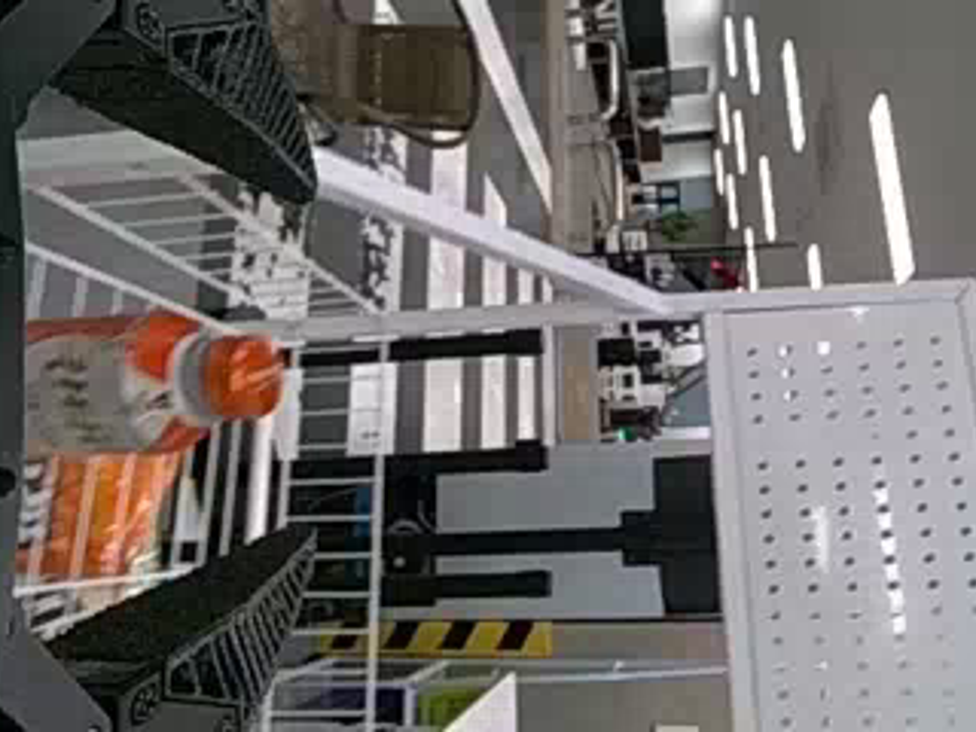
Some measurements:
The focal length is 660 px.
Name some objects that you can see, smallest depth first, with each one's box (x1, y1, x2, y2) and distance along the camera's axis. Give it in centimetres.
bottle with orange cap: [24, 311, 284, 458], 27.6 cm
brown chair: [268, 0, 482, 149], 178.6 cm

